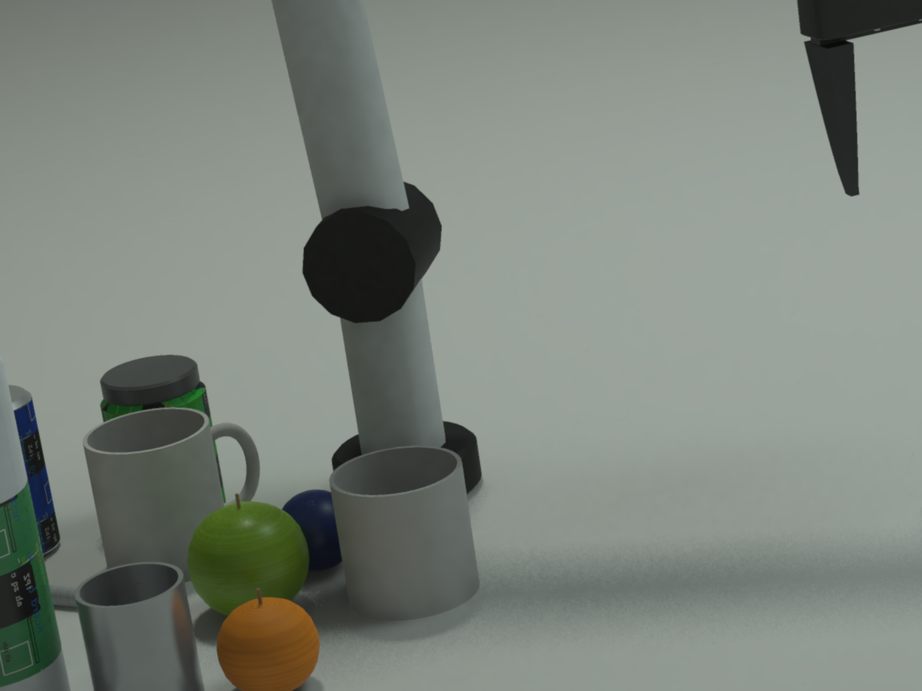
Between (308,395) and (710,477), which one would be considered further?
(308,395)

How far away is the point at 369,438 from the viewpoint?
6.107 ft

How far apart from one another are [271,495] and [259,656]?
1.223ft

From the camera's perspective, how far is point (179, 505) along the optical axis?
1.770 metres

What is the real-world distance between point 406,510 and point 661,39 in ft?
5.715

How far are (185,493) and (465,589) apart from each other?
22.1 centimetres

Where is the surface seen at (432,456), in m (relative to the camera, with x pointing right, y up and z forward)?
(-0.020, -0.075, 1.721)

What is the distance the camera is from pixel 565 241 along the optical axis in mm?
2465

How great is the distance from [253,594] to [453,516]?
0.468ft

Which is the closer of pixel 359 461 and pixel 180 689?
pixel 180 689

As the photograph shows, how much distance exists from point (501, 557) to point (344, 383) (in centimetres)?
43.4

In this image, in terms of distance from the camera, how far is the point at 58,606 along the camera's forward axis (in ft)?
5.827

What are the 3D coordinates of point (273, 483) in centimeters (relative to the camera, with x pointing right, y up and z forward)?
(-14.4, -10.6, 194.7)

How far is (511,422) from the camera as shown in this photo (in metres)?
2.003

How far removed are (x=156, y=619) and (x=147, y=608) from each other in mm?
10

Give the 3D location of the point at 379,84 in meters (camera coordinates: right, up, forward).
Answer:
(-0.057, 0.185, 1.796)

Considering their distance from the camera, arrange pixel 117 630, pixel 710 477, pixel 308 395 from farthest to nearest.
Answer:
pixel 308 395
pixel 710 477
pixel 117 630

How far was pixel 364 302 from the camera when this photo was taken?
1.806m

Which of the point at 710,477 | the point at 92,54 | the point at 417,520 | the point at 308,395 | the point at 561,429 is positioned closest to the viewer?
the point at 417,520

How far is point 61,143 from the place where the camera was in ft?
10.458

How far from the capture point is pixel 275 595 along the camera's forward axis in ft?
5.518

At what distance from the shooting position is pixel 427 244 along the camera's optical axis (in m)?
1.826

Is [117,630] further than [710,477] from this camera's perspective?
No
